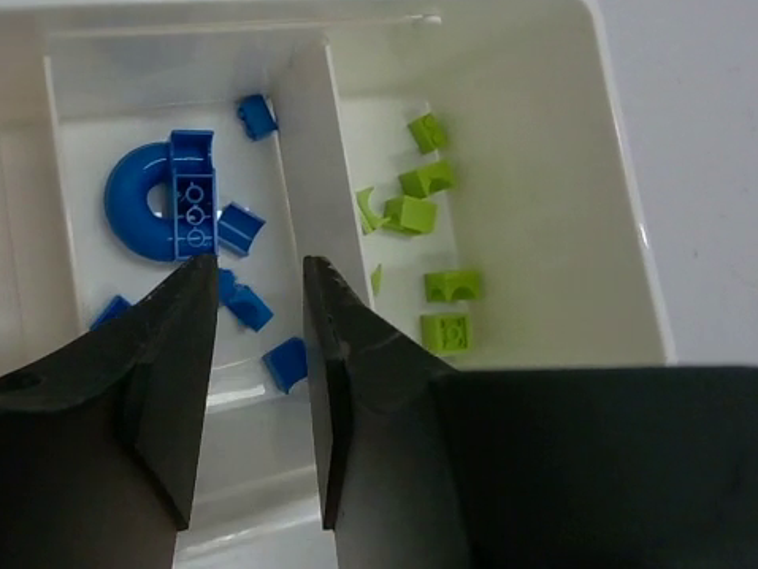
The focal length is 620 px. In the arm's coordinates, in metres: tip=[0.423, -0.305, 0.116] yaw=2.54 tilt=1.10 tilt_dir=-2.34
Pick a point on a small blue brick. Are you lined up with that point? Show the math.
Small blue brick: pixel (286, 362)
Where the gripper would land if lowered straight down: (198, 288)
Error right in the picture ≈ 0.033 m
Error up in the picture ≈ -0.029 m
Picture right, in the arm's axes = (cos(yaw), sin(yaw)) = (cos(2.54), sin(2.54)) = (-0.824, 0.566)
Picture up, in the arm's axes = (-sin(yaw), cos(yaw)) = (-0.566, -0.824)
Move = error right * picture right + error up * picture up = 0.033 * (-0.824, 0.566) + (-0.029) * (-0.566, -0.824) = (-0.011, 0.043) m
Target = tip + move = (0.423, -0.305) + (-0.011, 0.043) = (0.412, -0.262) m
Distance to move = sqrt((-0.011)^2 + 0.043^2) = 0.044 m
Lined up (within 0.02 m)? 0.044 >= 0.02, so no
